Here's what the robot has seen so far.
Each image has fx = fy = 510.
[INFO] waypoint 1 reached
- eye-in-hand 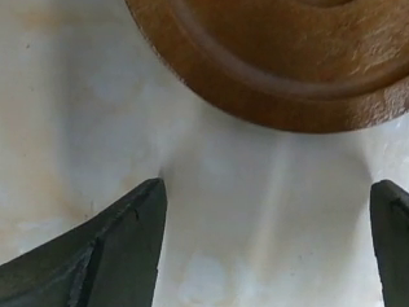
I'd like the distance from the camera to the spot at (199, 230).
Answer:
15.9 centimetres
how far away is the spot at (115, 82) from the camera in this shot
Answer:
14.9 centimetres
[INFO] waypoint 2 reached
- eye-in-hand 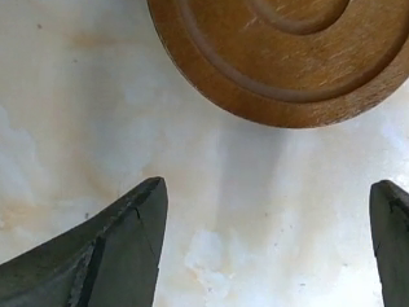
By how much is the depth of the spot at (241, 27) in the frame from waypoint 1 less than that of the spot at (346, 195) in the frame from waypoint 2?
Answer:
6.6 centimetres
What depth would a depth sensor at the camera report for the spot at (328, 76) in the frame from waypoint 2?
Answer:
18.3 centimetres
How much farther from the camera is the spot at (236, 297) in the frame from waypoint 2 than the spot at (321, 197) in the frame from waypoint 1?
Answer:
5.4 centimetres
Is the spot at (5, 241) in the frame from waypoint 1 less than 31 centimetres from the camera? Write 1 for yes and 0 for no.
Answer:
1
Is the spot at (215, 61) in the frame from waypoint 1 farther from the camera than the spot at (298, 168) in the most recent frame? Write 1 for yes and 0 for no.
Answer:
0
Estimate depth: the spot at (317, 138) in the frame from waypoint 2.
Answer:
19.6 centimetres
